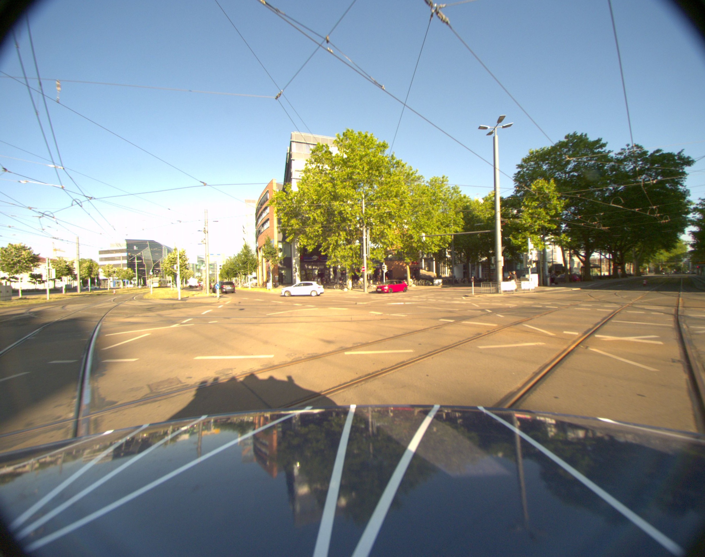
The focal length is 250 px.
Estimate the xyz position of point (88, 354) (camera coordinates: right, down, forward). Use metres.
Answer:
(-6.54, 1.81, 6.10)

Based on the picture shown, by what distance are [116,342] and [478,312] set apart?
13246 mm

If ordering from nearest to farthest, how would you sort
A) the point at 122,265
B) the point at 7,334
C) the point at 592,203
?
the point at 7,334
the point at 592,203
the point at 122,265

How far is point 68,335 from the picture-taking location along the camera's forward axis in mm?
8307

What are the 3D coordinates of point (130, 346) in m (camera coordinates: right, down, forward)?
(-5.88, 1.72, 6.52)

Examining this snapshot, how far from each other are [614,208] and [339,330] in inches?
1855

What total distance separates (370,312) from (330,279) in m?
45.5

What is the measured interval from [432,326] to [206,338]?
717 cm

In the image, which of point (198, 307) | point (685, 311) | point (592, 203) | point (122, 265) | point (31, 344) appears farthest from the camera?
point (122, 265)

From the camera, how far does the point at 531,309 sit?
1229cm

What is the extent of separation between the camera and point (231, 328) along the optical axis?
865 cm

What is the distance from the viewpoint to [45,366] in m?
5.20

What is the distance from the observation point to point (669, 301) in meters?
14.5

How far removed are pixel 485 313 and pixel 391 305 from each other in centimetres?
543

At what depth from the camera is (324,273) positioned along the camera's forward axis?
62.9 metres

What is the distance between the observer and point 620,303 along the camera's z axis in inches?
541

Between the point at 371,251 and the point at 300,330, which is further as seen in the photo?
the point at 371,251

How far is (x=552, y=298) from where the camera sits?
1760 centimetres

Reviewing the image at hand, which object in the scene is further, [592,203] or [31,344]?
[592,203]

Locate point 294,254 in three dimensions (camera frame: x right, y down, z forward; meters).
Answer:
(-12.53, -5.53, 52.27)

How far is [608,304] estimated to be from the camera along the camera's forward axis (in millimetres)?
13641

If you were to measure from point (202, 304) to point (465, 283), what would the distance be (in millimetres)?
46320

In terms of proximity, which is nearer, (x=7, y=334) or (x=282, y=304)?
(x=7, y=334)
